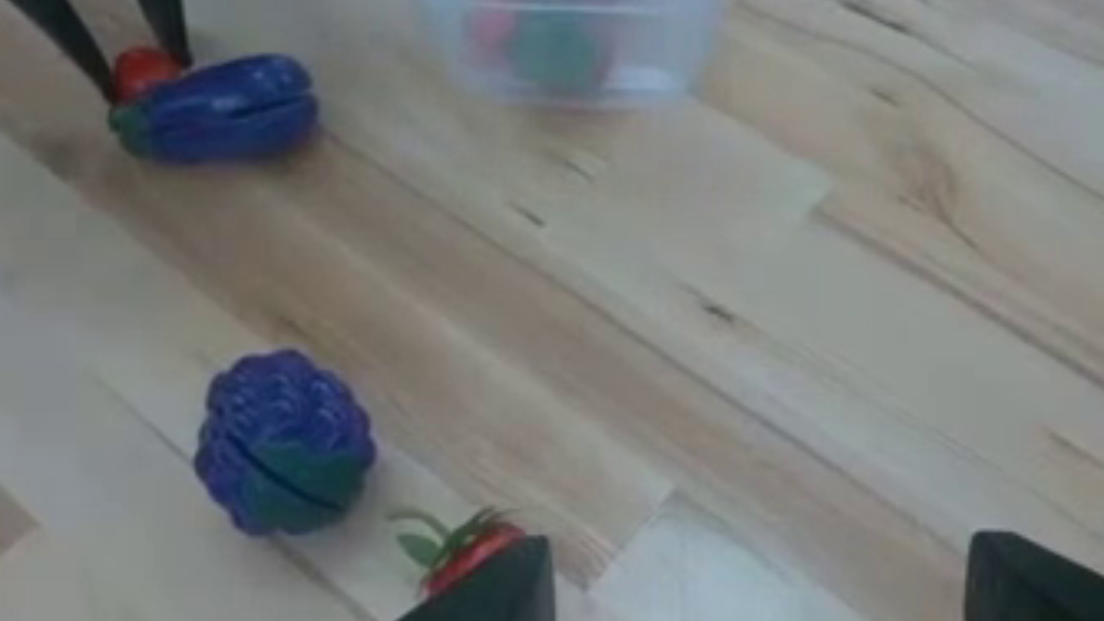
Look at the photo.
For the purple eggplant, is its width over 1.6 centimetres?
Answer:
Yep.
Depth of the strawberry near x=428, y=549 from the viewer?
Answer:
31.0 centimetres.
How long does the purple eggplant measure from end to end?
Answer:
7.0 centimetres.
depth of the purple eggplant
Answer:
38.2 centimetres.
